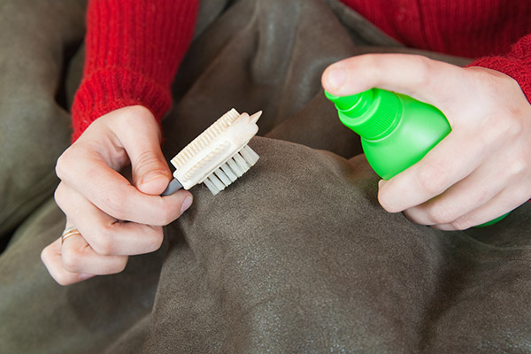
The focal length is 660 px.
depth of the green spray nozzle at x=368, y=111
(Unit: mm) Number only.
425
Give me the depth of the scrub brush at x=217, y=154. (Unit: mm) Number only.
445
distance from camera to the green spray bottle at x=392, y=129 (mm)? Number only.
437
